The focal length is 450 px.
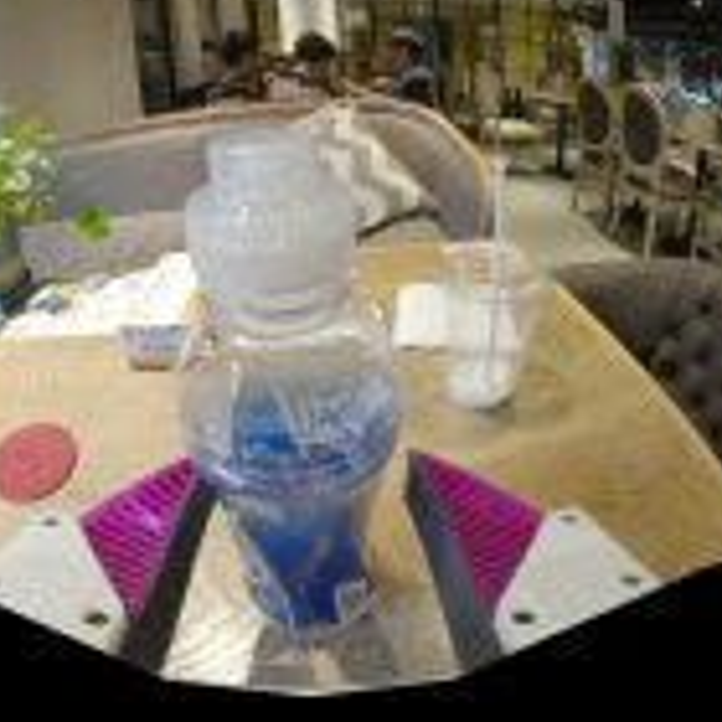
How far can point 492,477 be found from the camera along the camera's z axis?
30.8cm

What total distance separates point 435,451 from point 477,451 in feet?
0.104

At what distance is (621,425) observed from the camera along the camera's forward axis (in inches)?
13.22

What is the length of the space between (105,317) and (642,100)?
100.43 inches

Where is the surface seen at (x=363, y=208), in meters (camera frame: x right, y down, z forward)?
(0.012, -0.410, 1.176)

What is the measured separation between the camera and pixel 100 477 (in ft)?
0.966

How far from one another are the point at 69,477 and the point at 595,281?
2.704ft

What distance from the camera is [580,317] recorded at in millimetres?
472

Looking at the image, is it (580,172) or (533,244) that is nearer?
(533,244)

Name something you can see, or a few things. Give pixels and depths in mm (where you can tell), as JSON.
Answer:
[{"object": "grey armchair", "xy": [714, 358]}, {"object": "round wooden table", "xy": [611, 466], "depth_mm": 303}, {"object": "clear plastic cup", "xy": [487, 322]}, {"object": "white cap", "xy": [270, 219]}]

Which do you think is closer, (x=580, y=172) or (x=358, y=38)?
(x=580, y=172)

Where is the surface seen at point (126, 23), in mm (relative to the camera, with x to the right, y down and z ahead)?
(-1732, -2484, 2314)

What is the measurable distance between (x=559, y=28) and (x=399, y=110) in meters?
5.758

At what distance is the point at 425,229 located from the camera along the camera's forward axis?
1195mm

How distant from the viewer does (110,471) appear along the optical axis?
300 millimetres

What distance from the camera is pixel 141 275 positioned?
0.564 meters

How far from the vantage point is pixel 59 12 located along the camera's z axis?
1480 millimetres

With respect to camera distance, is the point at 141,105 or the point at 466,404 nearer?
the point at 466,404
